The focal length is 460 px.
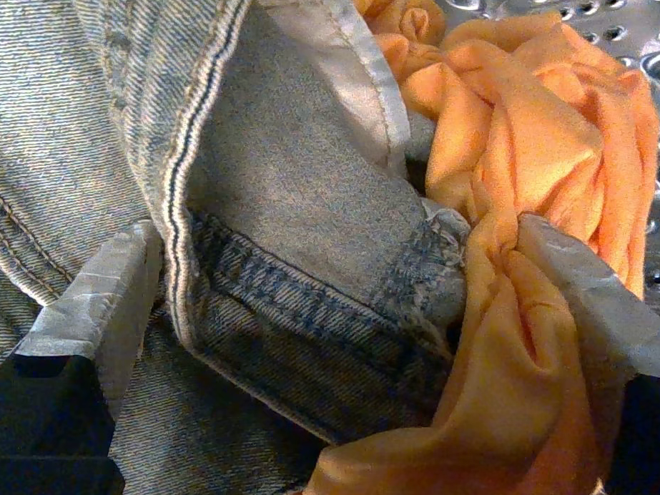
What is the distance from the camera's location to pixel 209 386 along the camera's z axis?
11.5 centimetres

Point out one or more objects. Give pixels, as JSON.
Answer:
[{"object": "grey denim garment", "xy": [282, 173]}, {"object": "orange cloth", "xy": [525, 137]}]

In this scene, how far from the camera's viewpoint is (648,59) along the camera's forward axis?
20.9cm

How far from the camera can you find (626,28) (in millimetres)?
216

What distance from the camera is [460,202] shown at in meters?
0.123
